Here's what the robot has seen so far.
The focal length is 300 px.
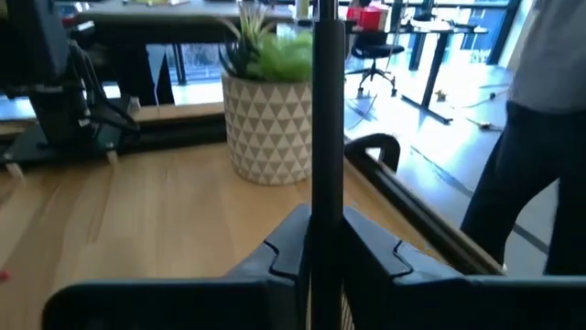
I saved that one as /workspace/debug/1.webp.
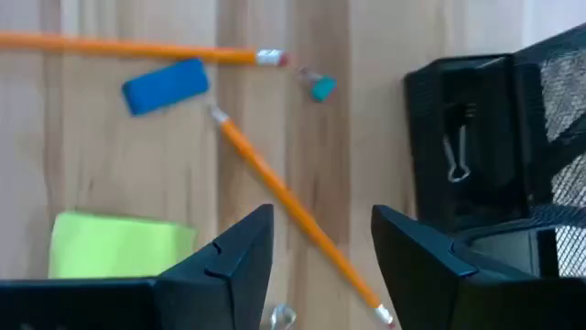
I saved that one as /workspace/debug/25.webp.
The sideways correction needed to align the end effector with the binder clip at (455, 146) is 9.5 centimetres to the right.
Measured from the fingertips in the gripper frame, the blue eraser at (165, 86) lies 8.9 centimetres to the left, 3.8 centimetres up and 8.3 centimetres forward.
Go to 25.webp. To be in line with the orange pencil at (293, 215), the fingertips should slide 1.4 centimetres to the left.
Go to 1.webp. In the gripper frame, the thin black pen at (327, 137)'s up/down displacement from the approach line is 3.2 centimetres up.
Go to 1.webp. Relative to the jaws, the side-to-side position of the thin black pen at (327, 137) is 0.2 centimetres to the left.
